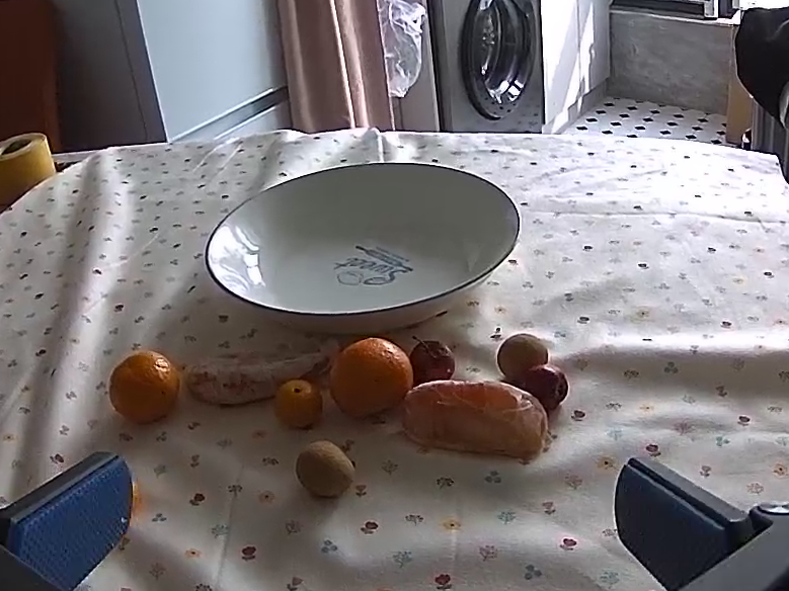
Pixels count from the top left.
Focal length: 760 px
- Is the 2.2 cm opening of the gripper too small for the bigger orange located at (374, 376)? (Y/N)
- Y
- To reach the bigger orange located at (374, 376) in this image, which way should the white bowl located at (357, 248) go vertically?
- down
